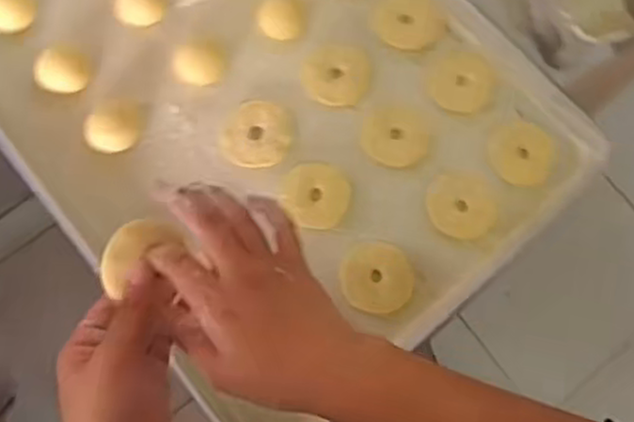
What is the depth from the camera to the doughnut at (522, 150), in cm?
67.3
